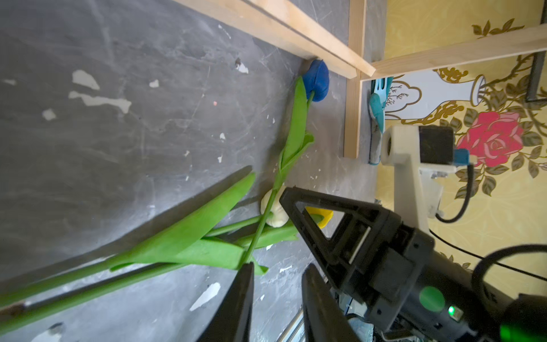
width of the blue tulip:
3.1 centimetres
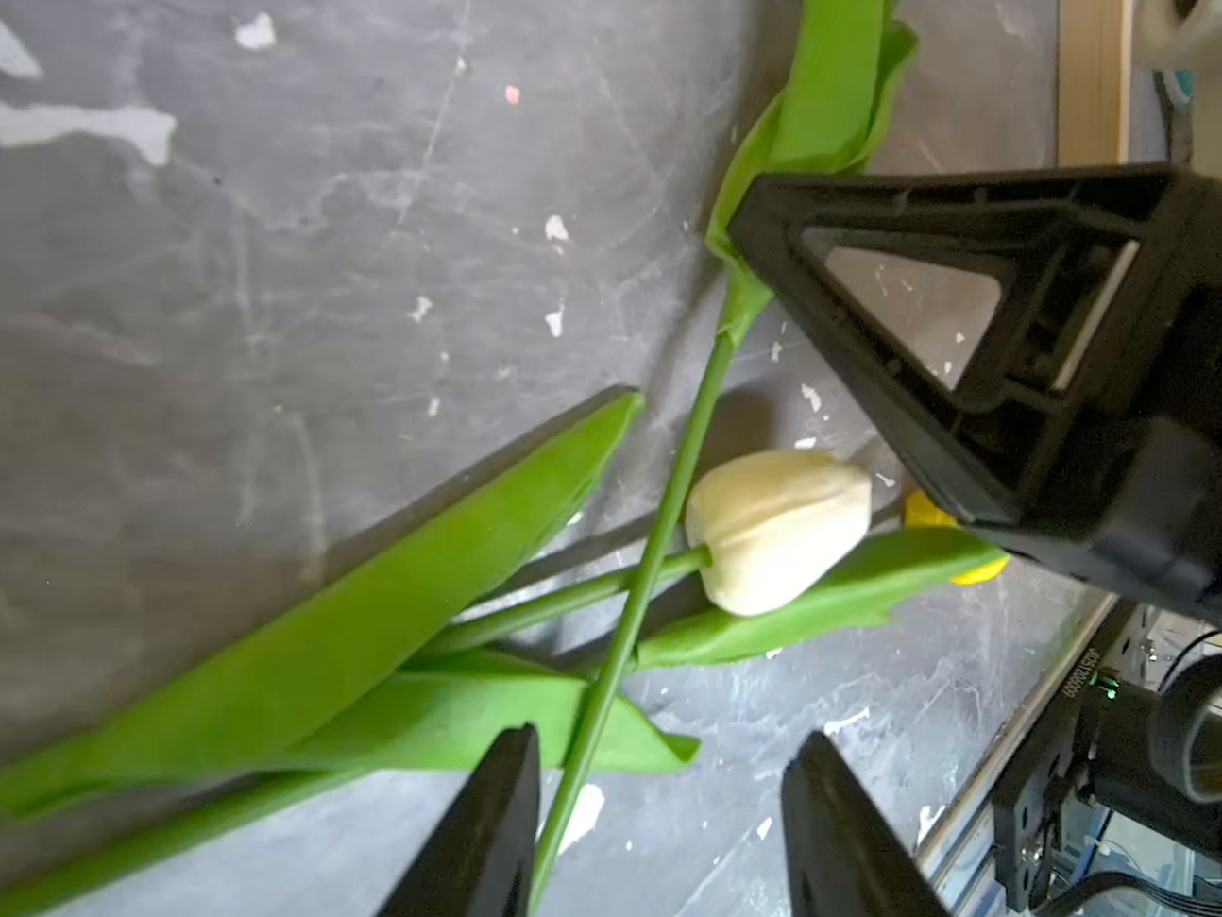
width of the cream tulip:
4.3 centimetres
